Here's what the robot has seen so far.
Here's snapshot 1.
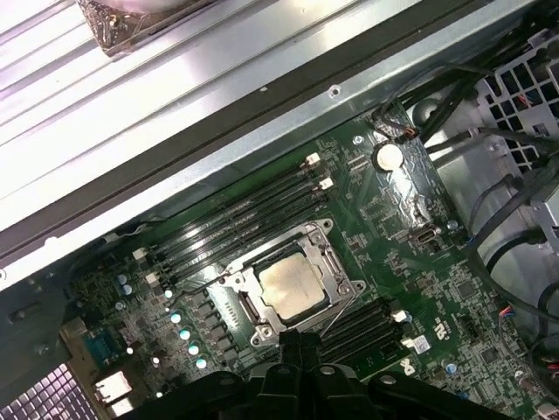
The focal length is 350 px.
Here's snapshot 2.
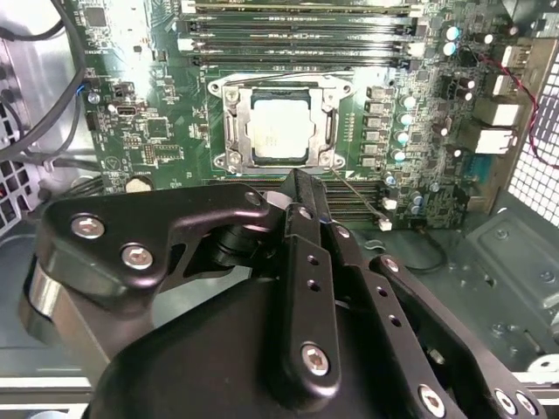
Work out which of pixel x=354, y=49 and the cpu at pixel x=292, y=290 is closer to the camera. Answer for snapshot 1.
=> Pixel x=354, y=49.
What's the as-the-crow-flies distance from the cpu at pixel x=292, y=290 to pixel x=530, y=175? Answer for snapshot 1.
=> Roughly 20.5 centimetres.
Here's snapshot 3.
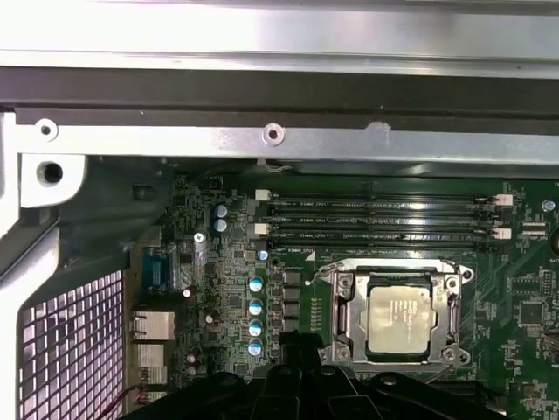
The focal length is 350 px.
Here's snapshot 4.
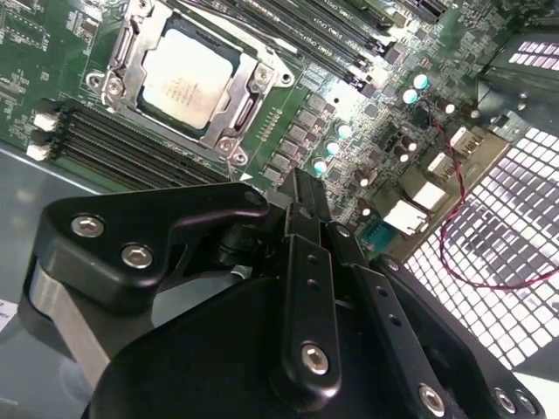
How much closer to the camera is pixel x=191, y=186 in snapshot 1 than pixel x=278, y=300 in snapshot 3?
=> 10.2 centimetres.
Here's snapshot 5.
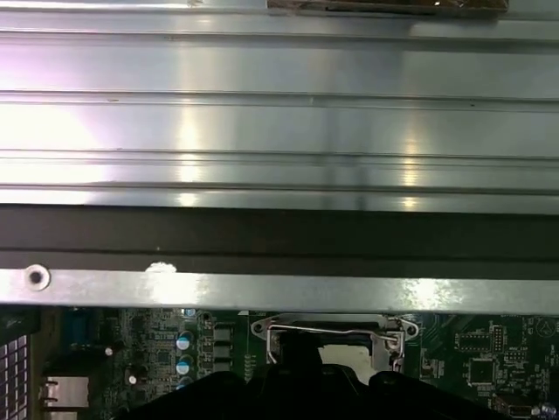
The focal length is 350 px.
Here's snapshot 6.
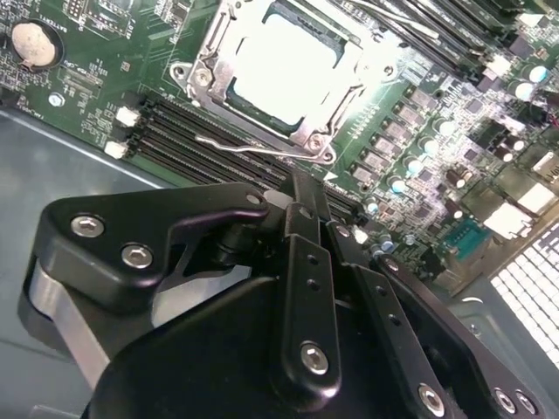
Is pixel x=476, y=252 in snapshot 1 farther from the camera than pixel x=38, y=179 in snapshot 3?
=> Yes.
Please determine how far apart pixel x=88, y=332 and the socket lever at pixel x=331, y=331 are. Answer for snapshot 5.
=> Roughly 15.0 centimetres.
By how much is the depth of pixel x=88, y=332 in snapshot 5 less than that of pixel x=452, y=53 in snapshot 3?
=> 3.6 centimetres.
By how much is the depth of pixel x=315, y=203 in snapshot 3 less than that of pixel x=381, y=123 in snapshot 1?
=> 4.6 centimetres.
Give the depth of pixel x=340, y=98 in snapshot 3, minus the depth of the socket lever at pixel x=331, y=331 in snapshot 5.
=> -13.4 centimetres.
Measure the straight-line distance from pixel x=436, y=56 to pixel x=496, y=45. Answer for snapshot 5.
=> Roughly 4.2 centimetres.
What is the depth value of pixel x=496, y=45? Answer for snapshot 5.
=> Roughly 23.6 centimetres.
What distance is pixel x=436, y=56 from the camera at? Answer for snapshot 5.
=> Roughly 23.7 centimetres.
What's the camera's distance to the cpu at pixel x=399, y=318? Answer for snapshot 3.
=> Roughly 22.2 centimetres.
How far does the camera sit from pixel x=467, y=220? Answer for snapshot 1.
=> Roughly 28.9 centimetres.
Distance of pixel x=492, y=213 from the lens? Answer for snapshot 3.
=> Roughly 21.6 centimetres.
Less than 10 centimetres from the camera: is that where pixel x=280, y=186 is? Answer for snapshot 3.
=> No.
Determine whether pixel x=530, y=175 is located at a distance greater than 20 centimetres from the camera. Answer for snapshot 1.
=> Yes.
